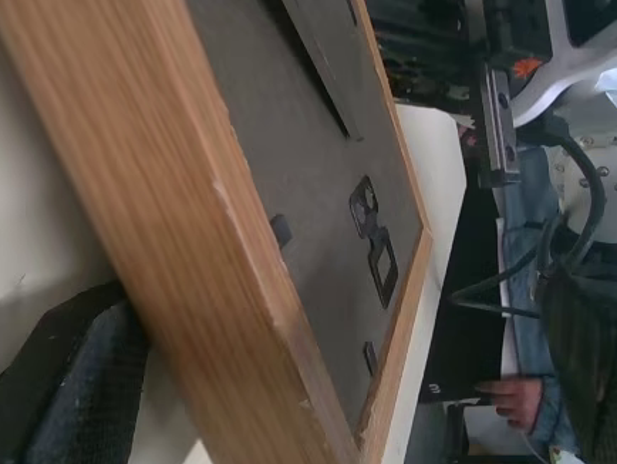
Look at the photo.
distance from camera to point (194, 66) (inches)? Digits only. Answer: 2.8
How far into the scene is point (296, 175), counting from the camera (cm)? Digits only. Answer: 10.8
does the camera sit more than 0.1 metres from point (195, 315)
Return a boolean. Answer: false
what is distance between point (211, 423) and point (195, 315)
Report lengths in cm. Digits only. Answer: 2.2
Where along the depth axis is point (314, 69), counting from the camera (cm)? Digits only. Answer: 13.1
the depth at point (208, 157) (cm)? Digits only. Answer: 7.0
